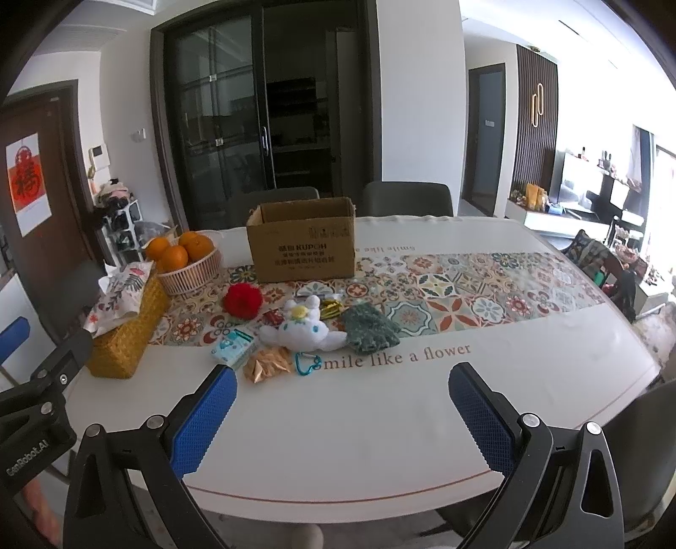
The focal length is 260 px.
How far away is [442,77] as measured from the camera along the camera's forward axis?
1.17 meters

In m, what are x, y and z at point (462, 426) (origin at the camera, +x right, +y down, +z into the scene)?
(0.170, 0.191, 0.302)

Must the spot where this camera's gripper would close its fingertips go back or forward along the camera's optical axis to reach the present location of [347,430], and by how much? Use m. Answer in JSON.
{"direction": "forward", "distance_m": 0.187}

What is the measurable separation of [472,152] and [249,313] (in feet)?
13.71

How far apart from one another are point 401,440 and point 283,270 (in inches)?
16.90

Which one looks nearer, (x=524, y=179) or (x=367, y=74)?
(x=367, y=74)

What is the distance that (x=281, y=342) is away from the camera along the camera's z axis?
0.42 m

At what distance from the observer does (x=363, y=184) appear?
184.0 cm

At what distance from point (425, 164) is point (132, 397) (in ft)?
6.14

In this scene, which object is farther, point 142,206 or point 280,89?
point 280,89

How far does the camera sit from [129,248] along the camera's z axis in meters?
1.50

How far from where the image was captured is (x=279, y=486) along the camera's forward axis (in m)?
0.25

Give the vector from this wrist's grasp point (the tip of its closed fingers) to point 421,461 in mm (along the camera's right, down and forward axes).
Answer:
(101, 182, 141)

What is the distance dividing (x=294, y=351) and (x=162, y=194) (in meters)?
1.86

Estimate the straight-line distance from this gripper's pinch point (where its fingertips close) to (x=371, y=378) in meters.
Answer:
0.28

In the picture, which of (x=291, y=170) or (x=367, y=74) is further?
(x=291, y=170)

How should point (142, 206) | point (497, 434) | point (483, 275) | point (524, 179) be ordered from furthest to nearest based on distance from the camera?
point (524, 179) > point (142, 206) > point (483, 275) > point (497, 434)

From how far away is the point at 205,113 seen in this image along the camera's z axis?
1.31m

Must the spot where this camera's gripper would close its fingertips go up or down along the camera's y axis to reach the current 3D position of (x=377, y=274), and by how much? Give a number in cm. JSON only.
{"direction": "up", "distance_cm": 7.5}

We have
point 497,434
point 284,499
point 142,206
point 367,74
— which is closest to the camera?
point 497,434

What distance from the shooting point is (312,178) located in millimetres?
3323

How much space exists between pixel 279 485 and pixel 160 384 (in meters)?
0.29

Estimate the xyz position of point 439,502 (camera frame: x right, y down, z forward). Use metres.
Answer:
(0.117, 0.256, 0.220)

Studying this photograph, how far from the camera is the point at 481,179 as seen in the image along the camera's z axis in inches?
123.23

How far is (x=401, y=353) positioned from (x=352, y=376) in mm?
94

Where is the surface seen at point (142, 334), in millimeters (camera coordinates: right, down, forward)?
(-420, 91, 425)

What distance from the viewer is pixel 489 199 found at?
2.98m
